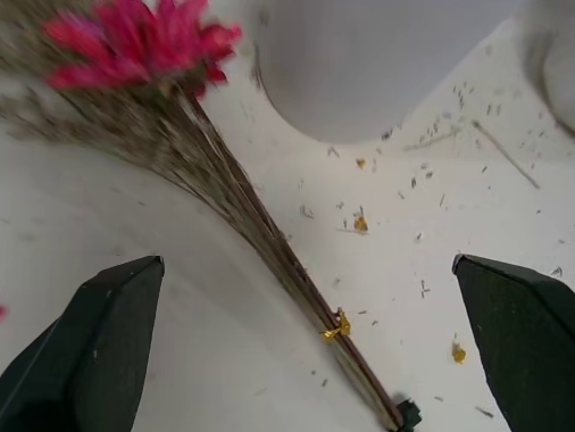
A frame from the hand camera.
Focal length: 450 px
From the viewpoint of this photo, the spot at [21, 239] is six inches away.
In this image, the depth of the spot at [174, 289] is roughly six inches.
Between the spot at [21, 239] and the spot at [466, 85], the distance is eight inches.
The spot at [546, 127] is farther from the camera than the spot at [242, 338] by three inches.
The segment joining the spot at [501, 173] and the spot at [174, 289] has a length of six inches.
The scene depth at the spot at [466, 85] is nine inches.
From the lens, the spot at [528, 189] is about nine inches away.
The spot at [501, 173] appears at a camera distance of nine inches.
